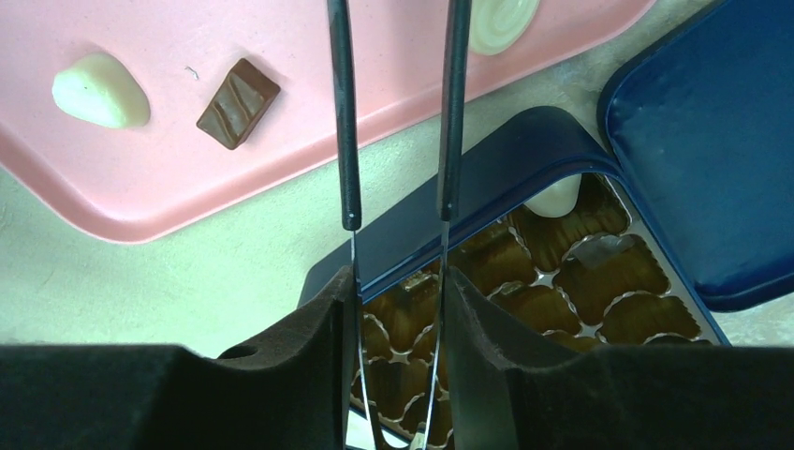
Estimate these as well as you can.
**Question:** If the camera pans left, does the chocolate seen at (246, 93) leave the frame earlier or later than whatever is at the centre right now? Format: JSON
**Answer:** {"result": "later"}

**Question:** If the robot kept only the right half of the image, would the chocolate seen at (246, 93) still be visible? Format: JSON
**Answer:** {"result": "no"}

